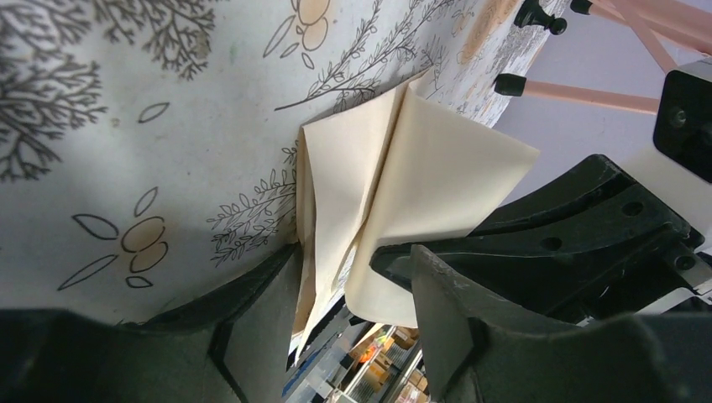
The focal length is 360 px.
(1) How distant is the spot at column 484, row 248 from the spot at column 329, row 116?
A) 9.5 cm B) 20.9 cm
Solution: A) 9.5 cm
(2) Give me the range from the camera to the spot at column 541, row 23.
A) 15.0 cm B) 24.8 cm C) 40.9 cm D) 67.5 cm
Solution: B) 24.8 cm
(3) Which one is more in the foreground, the spot at column 382, row 380 or the spot at column 329, row 116?
A) the spot at column 329, row 116 B) the spot at column 382, row 380
Solution: A) the spot at column 329, row 116
(4) Depth to the spot at column 149, row 163, please.
A) 6.5 cm B) 10.5 cm
Solution: A) 6.5 cm
(5) Work out which of the spot at column 484, row 248 and the spot at column 681, row 29 is closer to the camera.
A) the spot at column 484, row 248 B) the spot at column 681, row 29
Solution: A) the spot at column 484, row 248
(6) Camera distance of the spot at column 337, row 300?
A) 31.9 cm B) 51.3 cm
Solution: A) 31.9 cm
(7) What distance is there between the spot at column 681, row 29 and the spot at column 541, row 23?
A) 37.7 cm B) 17.4 cm
Solution: B) 17.4 cm
